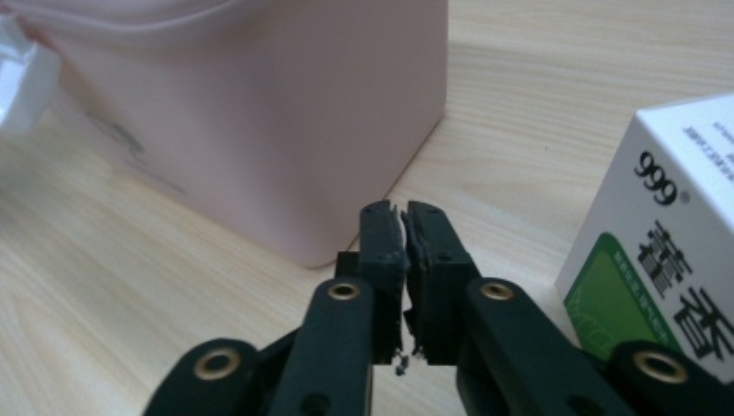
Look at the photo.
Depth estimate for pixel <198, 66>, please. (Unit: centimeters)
10.0 cm
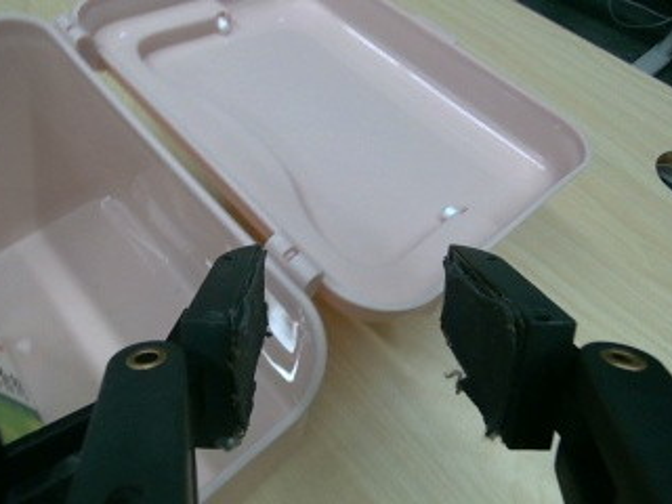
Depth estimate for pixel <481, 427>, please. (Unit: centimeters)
24.5 cm
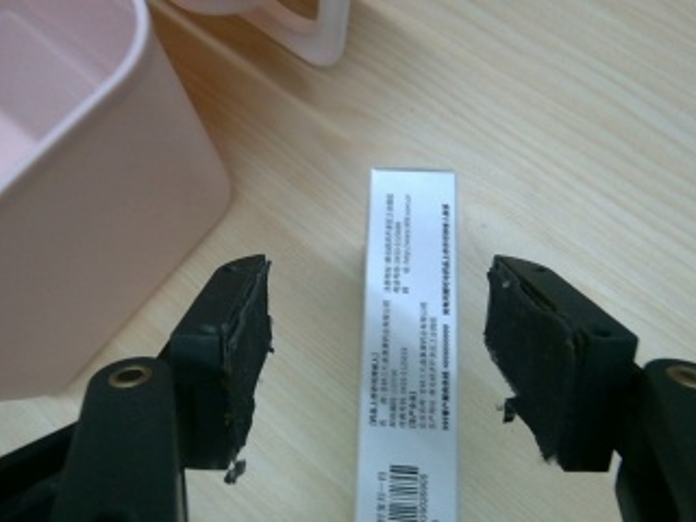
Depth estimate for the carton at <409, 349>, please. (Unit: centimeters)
14.3 cm
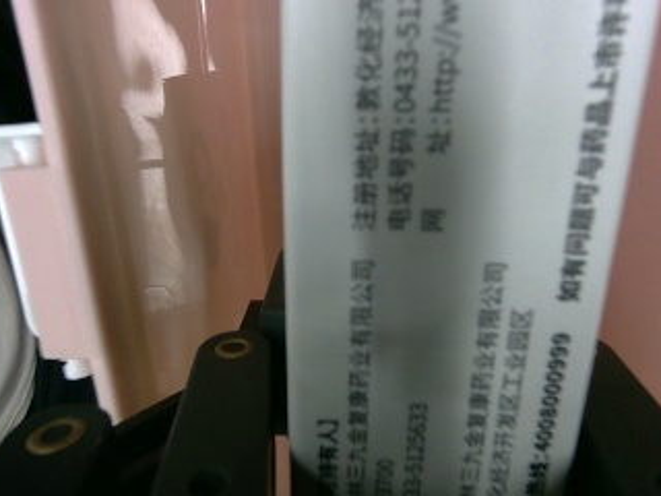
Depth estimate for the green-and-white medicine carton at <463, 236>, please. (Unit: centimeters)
5.1 cm
